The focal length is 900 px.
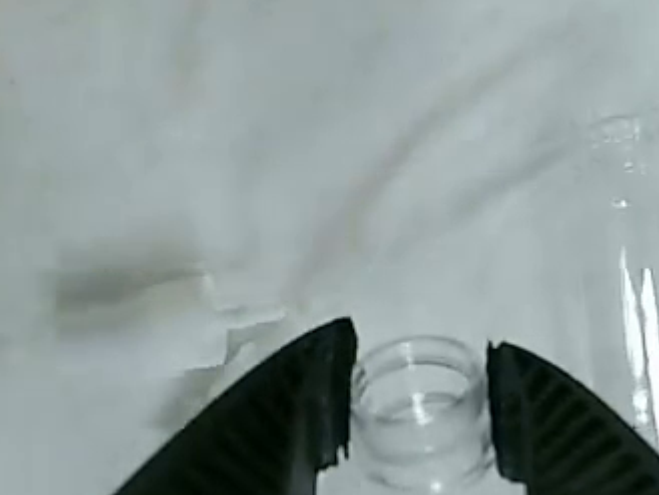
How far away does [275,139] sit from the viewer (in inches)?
8.93

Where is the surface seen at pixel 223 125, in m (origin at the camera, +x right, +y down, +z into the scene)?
(-0.025, -0.030, 0.226)

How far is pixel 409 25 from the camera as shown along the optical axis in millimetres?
219

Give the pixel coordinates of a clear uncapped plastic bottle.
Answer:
(417,415)

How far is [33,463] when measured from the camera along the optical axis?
0.25m

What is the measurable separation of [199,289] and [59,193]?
0.04 metres

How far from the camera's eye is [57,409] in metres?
0.25

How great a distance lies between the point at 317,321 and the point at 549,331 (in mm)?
65

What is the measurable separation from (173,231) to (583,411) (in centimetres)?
14.0

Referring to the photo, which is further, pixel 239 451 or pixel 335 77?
pixel 335 77

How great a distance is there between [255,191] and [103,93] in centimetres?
4.1

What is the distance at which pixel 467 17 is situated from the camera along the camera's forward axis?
0.22 m

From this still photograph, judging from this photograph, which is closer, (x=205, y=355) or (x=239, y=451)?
(x=239, y=451)

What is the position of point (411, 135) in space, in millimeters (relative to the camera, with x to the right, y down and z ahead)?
(21, -28, 228)

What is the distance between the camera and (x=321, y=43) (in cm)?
22.0

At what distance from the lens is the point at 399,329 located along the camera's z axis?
0.801ft

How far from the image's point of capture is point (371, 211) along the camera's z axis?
0.23m
